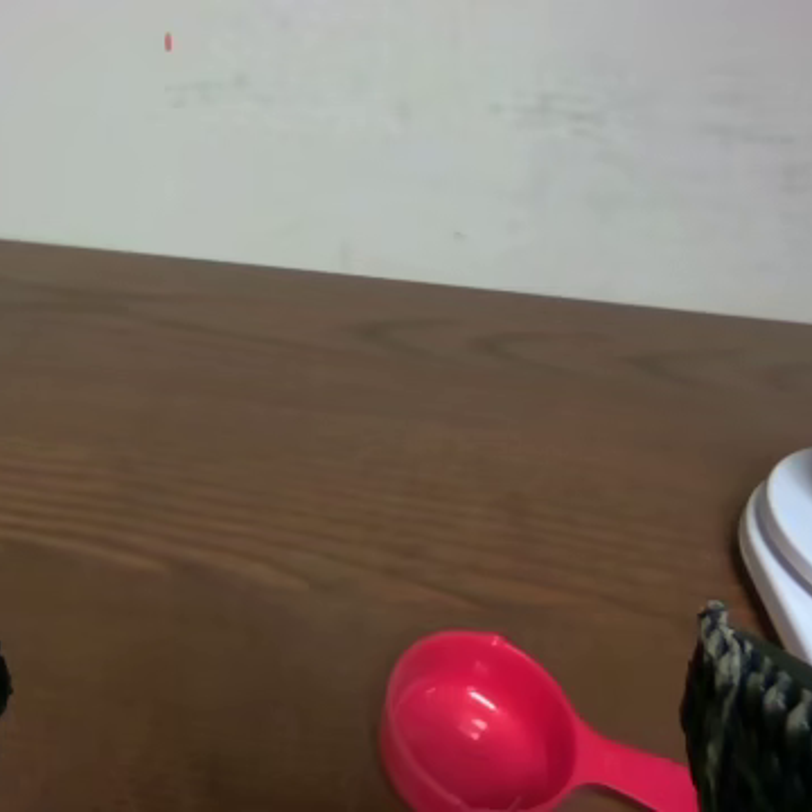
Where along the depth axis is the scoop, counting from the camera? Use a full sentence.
The picture puts the scoop at a depth of 25.0 cm.
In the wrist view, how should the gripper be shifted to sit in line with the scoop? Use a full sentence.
Depth aside, aligning with the scoop needs a move of 4.9 cm right and 14.2 cm down.
